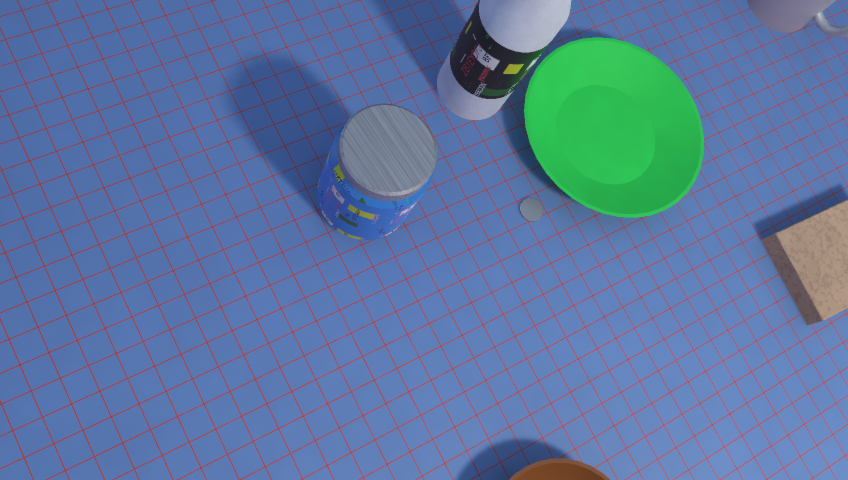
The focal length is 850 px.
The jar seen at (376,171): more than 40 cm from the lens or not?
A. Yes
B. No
A. Yes

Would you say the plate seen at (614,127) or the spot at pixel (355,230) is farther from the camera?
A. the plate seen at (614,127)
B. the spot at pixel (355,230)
A. the plate seen at (614,127)

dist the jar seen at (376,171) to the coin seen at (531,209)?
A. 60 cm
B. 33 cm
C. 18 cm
C. 18 cm

